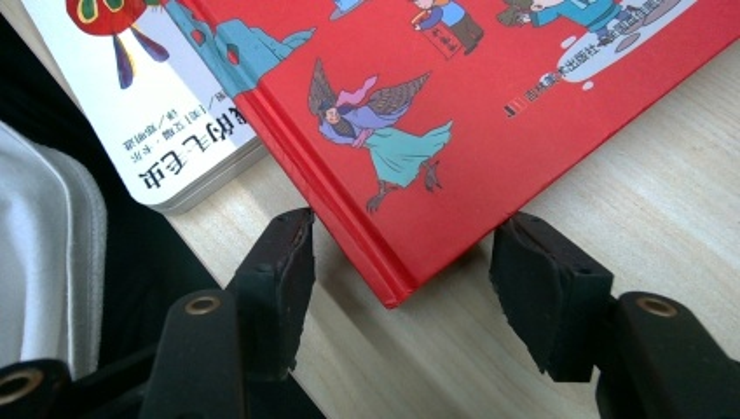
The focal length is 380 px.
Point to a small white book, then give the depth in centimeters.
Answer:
(164, 131), 11.9 centimeters

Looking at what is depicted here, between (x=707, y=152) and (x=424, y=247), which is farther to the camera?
(x=707, y=152)

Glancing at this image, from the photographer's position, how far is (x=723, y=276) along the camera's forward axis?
4.03 inches

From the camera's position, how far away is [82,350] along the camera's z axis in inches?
5.77

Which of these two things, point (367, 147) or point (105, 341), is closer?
point (367, 147)

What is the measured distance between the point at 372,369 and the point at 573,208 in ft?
0.243

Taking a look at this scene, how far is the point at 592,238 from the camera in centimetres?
10.8

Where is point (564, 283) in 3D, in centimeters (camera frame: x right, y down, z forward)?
(3.4, 1.3, 6.5)

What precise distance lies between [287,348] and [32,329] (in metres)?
0.127

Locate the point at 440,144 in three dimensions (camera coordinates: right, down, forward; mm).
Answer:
(16, -15, 86)

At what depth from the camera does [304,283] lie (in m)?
0.084

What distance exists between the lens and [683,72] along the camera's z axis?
86mm

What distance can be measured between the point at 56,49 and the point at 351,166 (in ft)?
0.416

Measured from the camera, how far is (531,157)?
0.276 feet

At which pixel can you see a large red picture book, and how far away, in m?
[487,105], 0.087 m

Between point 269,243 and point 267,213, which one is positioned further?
point 267,213

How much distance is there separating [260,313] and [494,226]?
0.168ft

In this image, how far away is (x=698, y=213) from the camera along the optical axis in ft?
0.353

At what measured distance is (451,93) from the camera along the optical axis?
88 mm
